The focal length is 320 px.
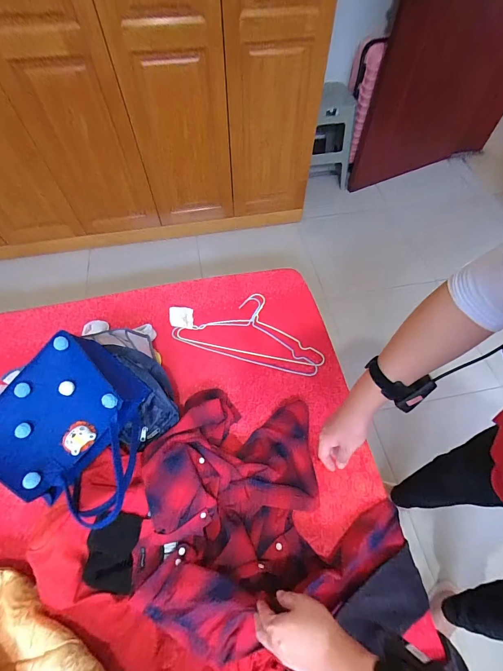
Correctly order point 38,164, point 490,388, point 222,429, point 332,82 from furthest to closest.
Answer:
1. point 332,82
2. point 38,164
3. point 490,388
4. point 222,429

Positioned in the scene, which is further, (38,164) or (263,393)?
(38,164)

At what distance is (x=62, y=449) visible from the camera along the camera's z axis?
2.121 ft

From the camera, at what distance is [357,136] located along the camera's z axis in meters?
2.146

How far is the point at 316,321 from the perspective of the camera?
1.005 metres

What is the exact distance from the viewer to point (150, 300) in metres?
1.047

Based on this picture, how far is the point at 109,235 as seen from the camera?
1.848 metres

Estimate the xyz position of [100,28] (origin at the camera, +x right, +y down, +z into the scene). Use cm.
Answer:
(-49.2, -99.6, 103.8)

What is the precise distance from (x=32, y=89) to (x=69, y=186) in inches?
16.48

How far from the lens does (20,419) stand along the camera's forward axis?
639mm

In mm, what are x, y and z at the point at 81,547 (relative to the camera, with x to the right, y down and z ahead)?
(-332, 414, 625)

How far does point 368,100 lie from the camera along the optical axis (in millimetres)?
2218

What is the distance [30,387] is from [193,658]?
567mm

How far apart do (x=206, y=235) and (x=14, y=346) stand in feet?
4.175

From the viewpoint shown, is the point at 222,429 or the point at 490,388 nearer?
the point at 222,429

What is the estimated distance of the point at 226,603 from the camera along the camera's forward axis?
1.733 ft

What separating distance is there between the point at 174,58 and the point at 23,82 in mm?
562

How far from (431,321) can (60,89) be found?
1497mm

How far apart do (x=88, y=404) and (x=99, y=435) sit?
7.0 centimetres

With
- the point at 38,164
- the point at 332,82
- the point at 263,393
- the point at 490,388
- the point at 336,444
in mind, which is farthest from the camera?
the point at 332,82

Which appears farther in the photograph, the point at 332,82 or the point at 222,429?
the point at 332,82

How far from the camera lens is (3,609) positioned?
0.593 metres

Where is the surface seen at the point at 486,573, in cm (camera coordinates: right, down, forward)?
(76.4, 77.2, 103.8)
